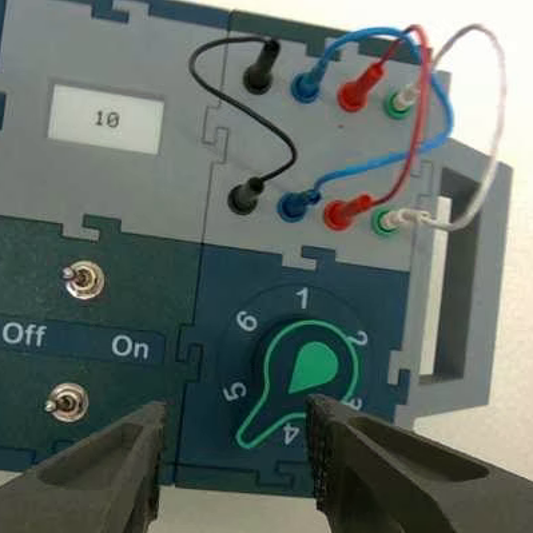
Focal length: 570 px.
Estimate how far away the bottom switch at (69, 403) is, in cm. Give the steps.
Actual size ≈ 1.8 cm
Endpoints: (46, 403), (88, 403)
Size in pixels = 88 − 46 = 42 px
Distance from the camera = focal length × actual size / size in pixels = 570 × 1.8 / 42 = 24.4 cm
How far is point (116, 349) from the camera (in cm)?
24.7
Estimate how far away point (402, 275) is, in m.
0.261
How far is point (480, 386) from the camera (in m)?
0.264
